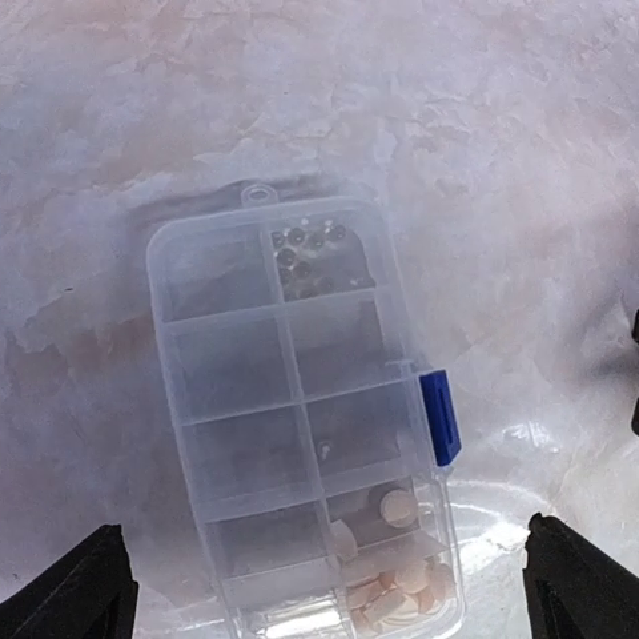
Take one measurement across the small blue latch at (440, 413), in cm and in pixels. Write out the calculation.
Actual size ≈ 2.8 cm
Opposite edges: (432, 373), (451, 462)
Apparent size = √((451 - 432)² + (462 - 373)²) = 91 px
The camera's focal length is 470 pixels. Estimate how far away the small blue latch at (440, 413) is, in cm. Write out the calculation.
Depth = focal length × actual size / apparent size = 470 × 2.8 / 91 = 14.5 cm
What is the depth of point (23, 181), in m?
0.128
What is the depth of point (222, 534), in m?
0.127
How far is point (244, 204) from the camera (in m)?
0.141
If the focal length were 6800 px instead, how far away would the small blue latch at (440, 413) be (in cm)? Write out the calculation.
Depth = focal length × actual size / apparent size = 6800 × 2.8 / 91 = 209.2 cm
